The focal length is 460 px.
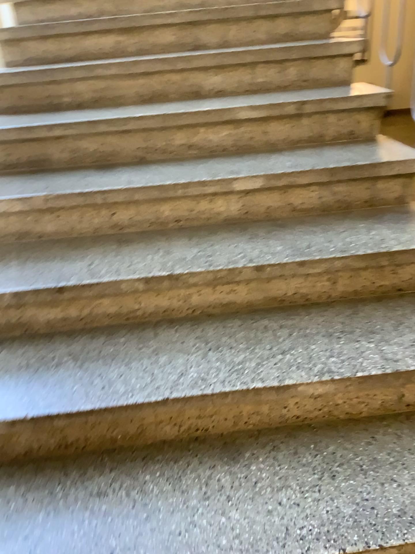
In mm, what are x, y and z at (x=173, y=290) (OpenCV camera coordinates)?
(-97, 55, 1327)

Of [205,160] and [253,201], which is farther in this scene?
[205,160]

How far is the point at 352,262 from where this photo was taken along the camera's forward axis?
52.1 inches

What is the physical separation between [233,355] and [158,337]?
0.74ft

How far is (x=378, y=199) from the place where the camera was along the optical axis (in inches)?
62.4

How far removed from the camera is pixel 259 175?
1494 millimetres

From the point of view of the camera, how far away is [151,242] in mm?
1464

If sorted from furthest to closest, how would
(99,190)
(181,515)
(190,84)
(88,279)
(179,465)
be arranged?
(190,84), (99,190), (88,279), (179,465), (181,515)

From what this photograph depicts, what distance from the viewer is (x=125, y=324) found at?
1353 mm

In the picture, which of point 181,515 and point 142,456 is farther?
point 142,456

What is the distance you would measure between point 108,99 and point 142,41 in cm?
42

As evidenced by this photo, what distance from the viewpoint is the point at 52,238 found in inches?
60.9

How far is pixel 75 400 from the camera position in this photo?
108 centimetres

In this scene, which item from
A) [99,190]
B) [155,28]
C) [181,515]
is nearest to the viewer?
[181,515]

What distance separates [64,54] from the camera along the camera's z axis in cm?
210

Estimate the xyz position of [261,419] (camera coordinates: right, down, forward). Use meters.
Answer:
(0.14, 0.38, 1.17)

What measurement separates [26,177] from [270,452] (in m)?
1.24

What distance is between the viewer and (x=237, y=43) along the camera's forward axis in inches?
82.4

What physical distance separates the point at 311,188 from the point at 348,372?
0.68m

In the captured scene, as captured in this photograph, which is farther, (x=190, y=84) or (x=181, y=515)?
(x=190, y=84)

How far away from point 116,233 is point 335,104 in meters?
0.92

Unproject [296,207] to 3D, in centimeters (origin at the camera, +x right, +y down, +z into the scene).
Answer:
(30, -21, 156)

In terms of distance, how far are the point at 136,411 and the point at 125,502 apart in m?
0.20
